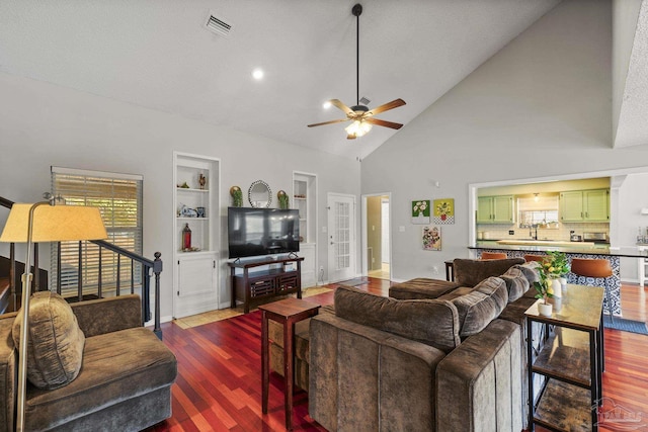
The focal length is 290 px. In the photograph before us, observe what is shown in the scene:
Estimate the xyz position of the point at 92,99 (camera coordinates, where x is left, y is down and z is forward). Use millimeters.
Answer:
(2778, -1398, 3479)

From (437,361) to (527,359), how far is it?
101cm

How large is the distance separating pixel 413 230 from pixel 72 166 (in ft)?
18.7

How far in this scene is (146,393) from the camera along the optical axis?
6.22 ft

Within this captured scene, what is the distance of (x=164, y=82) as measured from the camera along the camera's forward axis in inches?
141

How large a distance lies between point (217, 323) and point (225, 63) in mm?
3397

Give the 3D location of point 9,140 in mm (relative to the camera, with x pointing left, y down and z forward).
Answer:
(3245, -784, 2990)

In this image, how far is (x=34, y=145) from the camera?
3121mm

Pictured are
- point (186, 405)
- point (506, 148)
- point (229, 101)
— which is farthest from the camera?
point (506, 148)

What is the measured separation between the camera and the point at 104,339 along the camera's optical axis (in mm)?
2197

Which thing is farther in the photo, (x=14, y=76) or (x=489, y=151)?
(x=489, y=151)

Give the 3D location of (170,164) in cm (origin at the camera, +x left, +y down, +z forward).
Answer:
(216, -73, 408)

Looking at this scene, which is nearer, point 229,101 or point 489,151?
point 229,101

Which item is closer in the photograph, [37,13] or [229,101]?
[37,13]

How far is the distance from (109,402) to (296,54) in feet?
12.9

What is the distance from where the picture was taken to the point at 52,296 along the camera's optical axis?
6.30ft

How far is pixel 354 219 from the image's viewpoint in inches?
278

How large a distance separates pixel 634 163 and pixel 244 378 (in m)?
5.74

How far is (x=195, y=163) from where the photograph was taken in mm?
4543

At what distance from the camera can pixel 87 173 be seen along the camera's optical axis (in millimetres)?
3387

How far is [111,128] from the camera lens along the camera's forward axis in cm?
361

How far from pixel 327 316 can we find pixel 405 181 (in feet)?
16.4

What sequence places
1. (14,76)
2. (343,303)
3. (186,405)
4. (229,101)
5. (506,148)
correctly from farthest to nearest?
(506,148), (229,101), (14,76), (186,405), (343,303)
